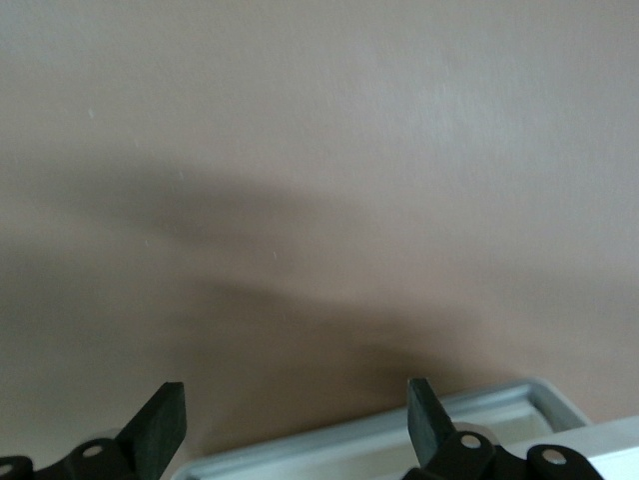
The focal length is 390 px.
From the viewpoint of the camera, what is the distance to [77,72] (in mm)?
227

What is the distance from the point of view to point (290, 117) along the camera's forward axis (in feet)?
0.769

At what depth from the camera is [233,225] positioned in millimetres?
252

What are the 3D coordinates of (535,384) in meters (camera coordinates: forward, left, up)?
(0.275, -0.153, -0.100)

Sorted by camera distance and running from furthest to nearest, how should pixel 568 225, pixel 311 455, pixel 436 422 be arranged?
pixel 311 455 > pixel 568 225 > pixel 436 422

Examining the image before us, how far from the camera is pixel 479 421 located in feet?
0.881

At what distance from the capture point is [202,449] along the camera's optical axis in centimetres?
29.7

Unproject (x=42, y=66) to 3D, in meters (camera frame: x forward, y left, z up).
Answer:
(0.226, 0.165, 0.104)

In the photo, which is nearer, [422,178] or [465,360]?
[422,178]

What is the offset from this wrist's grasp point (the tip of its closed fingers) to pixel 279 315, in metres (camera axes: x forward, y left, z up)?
(0.104, 0.020, 0.013)

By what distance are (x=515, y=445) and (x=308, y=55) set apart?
0.796 ft

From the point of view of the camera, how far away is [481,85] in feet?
0.756

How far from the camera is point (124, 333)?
271 millimetres

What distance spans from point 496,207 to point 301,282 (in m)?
0.137

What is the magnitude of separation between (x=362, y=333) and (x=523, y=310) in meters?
0.113

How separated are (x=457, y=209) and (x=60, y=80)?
10.05 inches

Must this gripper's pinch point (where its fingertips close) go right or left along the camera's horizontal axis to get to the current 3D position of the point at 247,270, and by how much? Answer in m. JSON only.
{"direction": "left", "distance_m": 0.040}

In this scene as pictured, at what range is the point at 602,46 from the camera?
0.225 metres

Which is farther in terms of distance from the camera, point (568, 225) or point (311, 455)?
point (311, 455)

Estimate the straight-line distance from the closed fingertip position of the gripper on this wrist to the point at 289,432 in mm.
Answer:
153

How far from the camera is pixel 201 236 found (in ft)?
0.831

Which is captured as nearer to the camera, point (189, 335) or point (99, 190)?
point (99, 190)

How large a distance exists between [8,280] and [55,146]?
100mm

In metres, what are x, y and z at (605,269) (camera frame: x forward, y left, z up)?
(0.261, -0.193, -0.017)

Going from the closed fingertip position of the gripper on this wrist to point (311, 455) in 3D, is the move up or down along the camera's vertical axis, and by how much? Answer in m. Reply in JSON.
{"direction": "down", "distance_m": 0.089}

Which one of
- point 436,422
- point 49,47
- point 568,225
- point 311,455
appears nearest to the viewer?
point 436,422

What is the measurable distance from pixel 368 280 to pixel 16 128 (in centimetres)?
24.0
